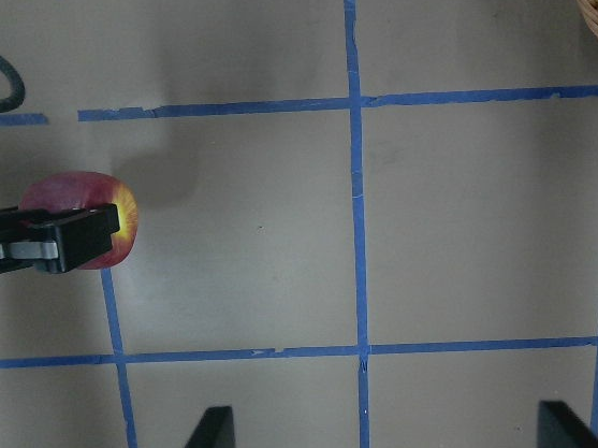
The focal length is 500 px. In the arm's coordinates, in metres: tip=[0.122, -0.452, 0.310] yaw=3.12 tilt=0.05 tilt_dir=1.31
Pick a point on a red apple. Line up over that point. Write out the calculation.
Red apple: pixel (75, 189)
Going straight down, the gripper lands at: (363, 242)
Offset right in the picture ≈ -0.211 m
Offset up in the picture ≈ 0.061 m
Picture right, in the arm's axes = (cos(yaw), sin(yaw)) = (cos(3.12), sin(3.12)) = (-1.000, 0.022)
Picture up, in the arm's axes = (-sin(yaw), cos(yaw)) = (-0.022, -1.000)
Move = offset right × picture right + offset up × picture up = -0.211 × (-1.000, 0.022) + 0.061 × (-0.022, -1.000) = (0.210, -0.066) m
Target = tip + move = (0.122, -0.452) + (0.210, -0.066) = (0.332, -0.518) m
Length of the move = √(0.210² + (-0.066)²) = 0.220 m
Lined up to begin with (within 0.02 m)? 0.220 ≥ 0.02, so no
